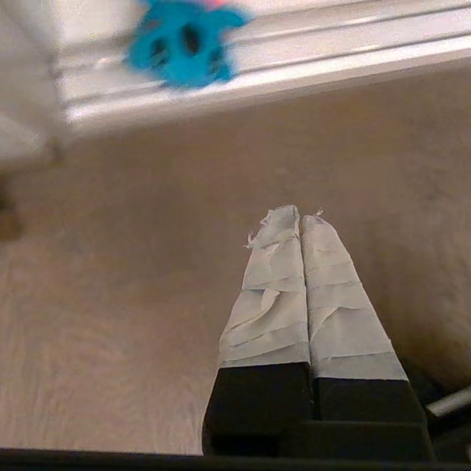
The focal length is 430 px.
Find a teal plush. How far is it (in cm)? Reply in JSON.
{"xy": [183, 42], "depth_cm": 48.9}
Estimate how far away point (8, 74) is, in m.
0.396
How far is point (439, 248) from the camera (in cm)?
72.1
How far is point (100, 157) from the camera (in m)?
0.593
